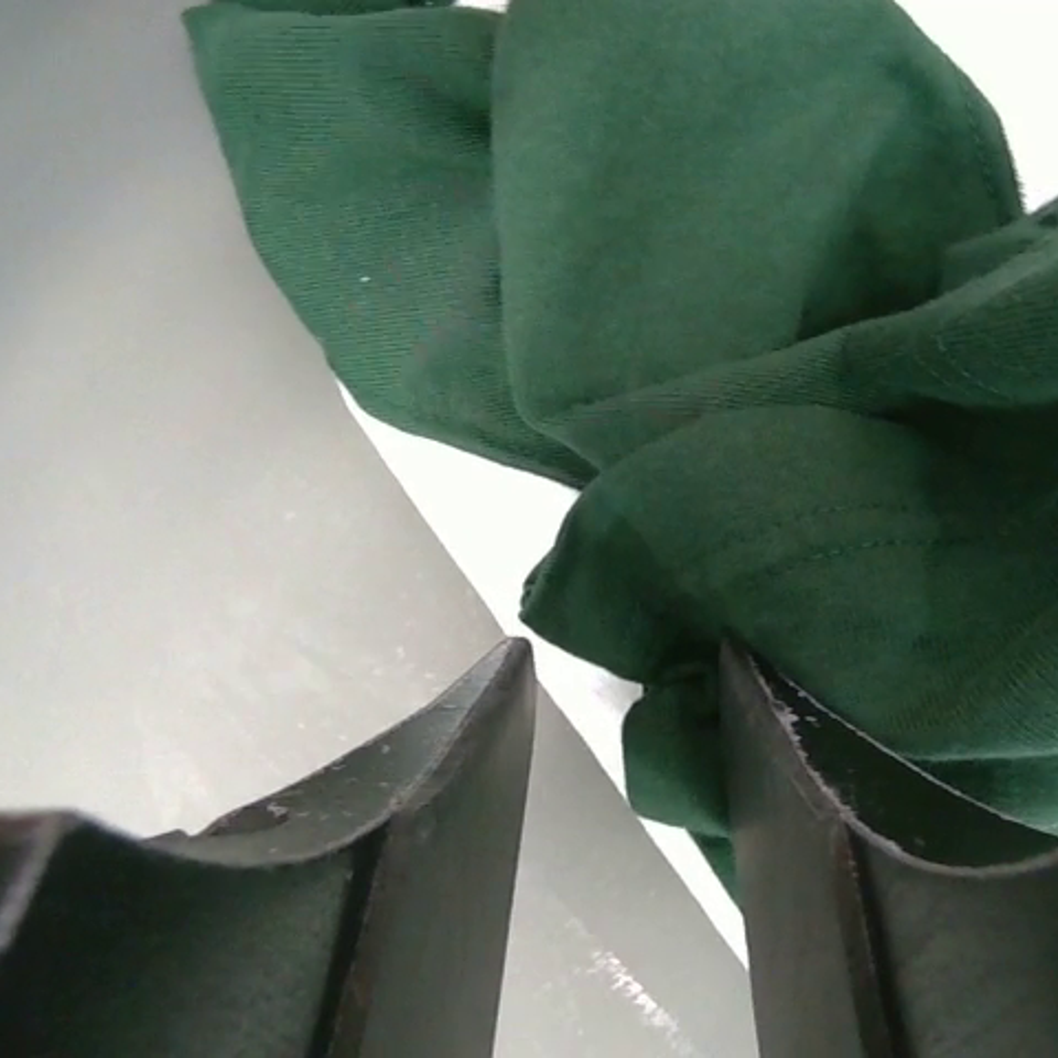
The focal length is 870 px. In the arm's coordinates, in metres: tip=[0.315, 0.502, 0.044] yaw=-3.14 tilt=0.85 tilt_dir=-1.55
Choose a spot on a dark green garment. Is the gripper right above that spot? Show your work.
Dark green garment: pixel (1003, 472)
Spot straight below the gripper: (626, 653)
Error right in the picture ≈ 0.051 m
Error up in the picture ≈ 0.030 m
Picture right, in the arm's axes = (cos(yaw), sin(yaw)) = (cos(-3.14), sin(-3.14)) = (-1.000, -0.002)
Picture up, in the arm's axes = (-sin(yaw), cos(yaw)) = (0.002, -1.000)
Move = error right × picture right + error up × picture up = 0.051 × (-1.000, -0.002) + 0.030 × (0.002, -1.000) = (-0.051, -0.030) m
Goal = tip + move = (0.315, 0.502) + (-0.051, -0.030) = (0.264, 0.472) m
Distance to move = √((-0.051)² + (-0.030)²) = 0.059 m
Lined up (within 0.02 m)? 0.059 ≥ 0.02, so no
